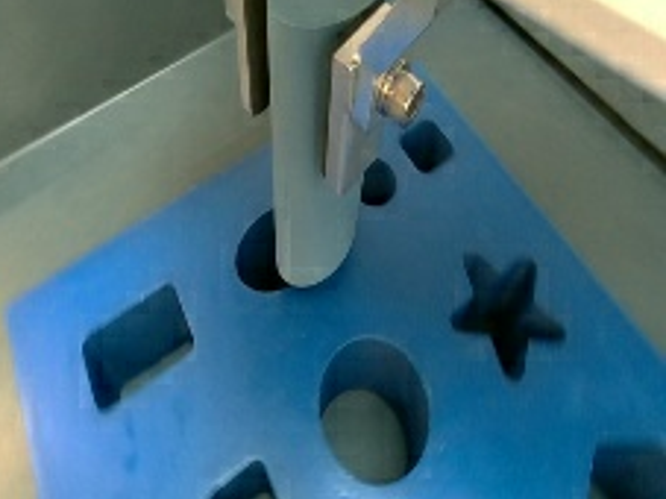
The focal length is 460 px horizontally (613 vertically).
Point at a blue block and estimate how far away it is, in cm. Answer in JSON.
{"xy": [139, 468], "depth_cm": 17.1}
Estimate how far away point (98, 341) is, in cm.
20.0
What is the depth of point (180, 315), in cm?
22.6
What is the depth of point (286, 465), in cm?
16.9
